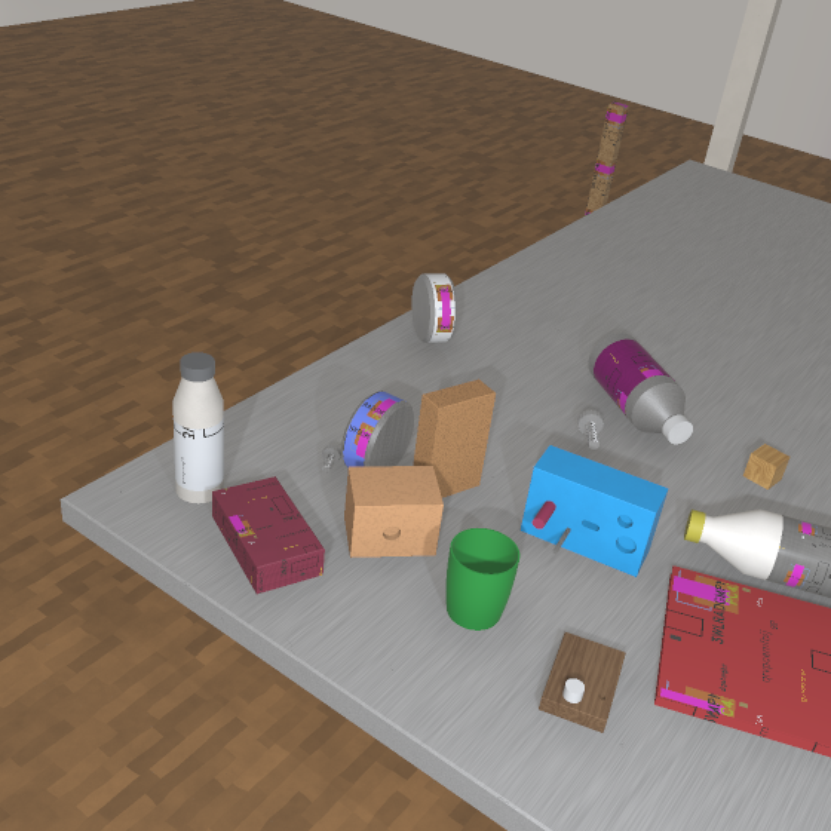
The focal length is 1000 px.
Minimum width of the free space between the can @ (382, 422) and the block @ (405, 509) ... 34 mm
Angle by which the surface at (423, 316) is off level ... 90 deg
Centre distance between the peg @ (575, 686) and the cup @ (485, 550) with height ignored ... 123 mm
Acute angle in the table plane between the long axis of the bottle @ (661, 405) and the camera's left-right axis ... 73 deg
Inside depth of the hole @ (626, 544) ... 7 mm
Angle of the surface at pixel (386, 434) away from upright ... 1 deg
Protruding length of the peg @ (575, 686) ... 11 mm
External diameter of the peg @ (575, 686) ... 15 mm
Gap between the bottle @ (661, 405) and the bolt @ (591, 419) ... 30 mm
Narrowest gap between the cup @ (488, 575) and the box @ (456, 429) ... 118 mm
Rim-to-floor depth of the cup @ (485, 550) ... 61 mm
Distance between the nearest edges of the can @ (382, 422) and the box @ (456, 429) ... 28 mm
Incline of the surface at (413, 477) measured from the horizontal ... 0 deg
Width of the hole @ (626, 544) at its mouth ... 19 mm
